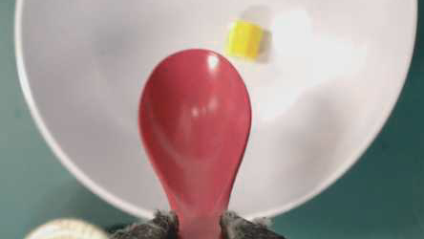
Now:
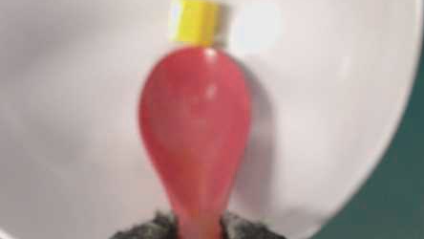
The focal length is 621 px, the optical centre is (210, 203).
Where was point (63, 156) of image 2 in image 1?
[135, 137]
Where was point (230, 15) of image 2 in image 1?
[270, 35]
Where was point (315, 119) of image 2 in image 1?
[336, 108]
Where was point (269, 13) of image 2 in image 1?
[300, 33]
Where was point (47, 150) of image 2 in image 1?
[123, 131]
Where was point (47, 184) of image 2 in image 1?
[122, 155]
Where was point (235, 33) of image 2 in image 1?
[273, 49]
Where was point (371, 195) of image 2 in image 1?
[384, 183]
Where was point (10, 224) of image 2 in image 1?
[96, 176]
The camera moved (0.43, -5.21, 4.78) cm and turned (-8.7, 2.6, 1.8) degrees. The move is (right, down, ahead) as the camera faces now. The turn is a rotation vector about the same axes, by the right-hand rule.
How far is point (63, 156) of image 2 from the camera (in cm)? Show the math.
Same point in image 1: (135, 137)
Lens distortion: small
Corrected for the turn = (135, 137) rotated by (8.7, -2.6, -1.8) degrees = (100, 41)
Shift in y = 41 - 156 = -115 px
Pixels from centre = 41 - 203 = -162 px
Depth = (focal length * move down - pixels from centre * move ahead) / shift = (621 * (-5.21) - (-162) * 4.78) / (-115) = (-3235.41 - (-774.36)) / (-115) = -2461.05 / (-115) = 21.4 cm
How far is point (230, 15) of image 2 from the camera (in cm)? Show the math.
Same point in image 1: (270, 35)
Lens distortion: small
Corrected for the turn = (270, 35) rotated by (8.7, -2.6, -1.8) degrees = (237, -72)
Shift in y = -72 - 15 = -87 px
Pixels from centre = -72 - 203 = -275 px
Depth = (focal length * move down - pixels from centre * move ahead) / shift = (621 * (-5.21) - (-275) * 4.78) / (-87) = (-3235.41 - (-1314.5)) / (-87) = -1920.91 / (-87) = 22.1 cm
